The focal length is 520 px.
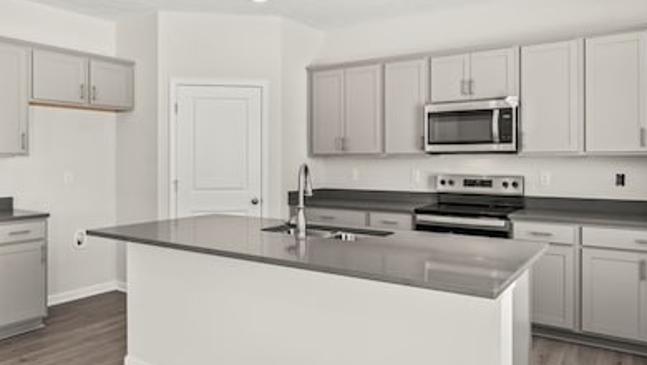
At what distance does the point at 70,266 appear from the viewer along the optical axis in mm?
4832

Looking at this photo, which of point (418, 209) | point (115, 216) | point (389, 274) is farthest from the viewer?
point (115, 216)

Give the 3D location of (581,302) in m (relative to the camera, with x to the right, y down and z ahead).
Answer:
(1.79, 0.83, 3.65)

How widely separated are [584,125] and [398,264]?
2535 mm

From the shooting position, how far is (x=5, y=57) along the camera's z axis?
4.04 metres

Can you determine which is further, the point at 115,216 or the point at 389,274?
the point at 115,216

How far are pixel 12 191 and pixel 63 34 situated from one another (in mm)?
1477

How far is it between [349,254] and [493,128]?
2.36 metres

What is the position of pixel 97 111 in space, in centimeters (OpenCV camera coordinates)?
(-220, -69, 499)

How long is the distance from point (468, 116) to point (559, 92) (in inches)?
27.7

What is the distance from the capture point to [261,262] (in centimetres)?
238

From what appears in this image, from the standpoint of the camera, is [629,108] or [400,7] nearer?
[629,108]

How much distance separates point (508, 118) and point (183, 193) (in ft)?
9.50

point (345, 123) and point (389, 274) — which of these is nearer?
point (389, 274)

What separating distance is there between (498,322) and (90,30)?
4521mm

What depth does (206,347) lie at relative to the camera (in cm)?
285

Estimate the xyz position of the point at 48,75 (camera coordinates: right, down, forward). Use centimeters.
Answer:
(-232, -90, 433)

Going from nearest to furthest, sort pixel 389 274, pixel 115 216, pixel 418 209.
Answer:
pixel 389 274, pixel 418 209, pixel 115 216

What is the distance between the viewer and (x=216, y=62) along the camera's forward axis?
15.8 feet

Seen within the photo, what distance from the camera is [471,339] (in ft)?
6.57

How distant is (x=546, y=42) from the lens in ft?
13.0

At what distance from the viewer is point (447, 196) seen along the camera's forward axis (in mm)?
4750

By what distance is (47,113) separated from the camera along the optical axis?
4.62 metres
